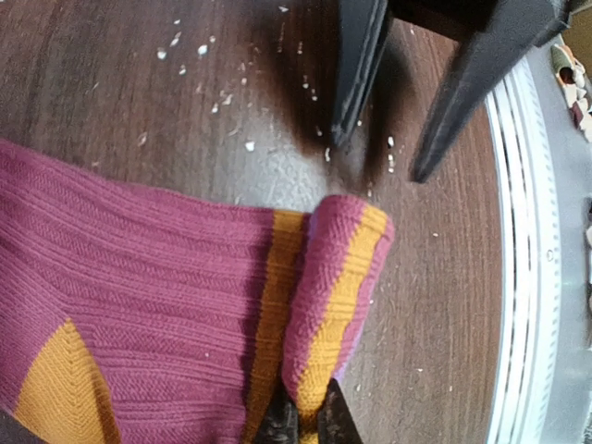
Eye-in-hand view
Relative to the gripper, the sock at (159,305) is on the left.
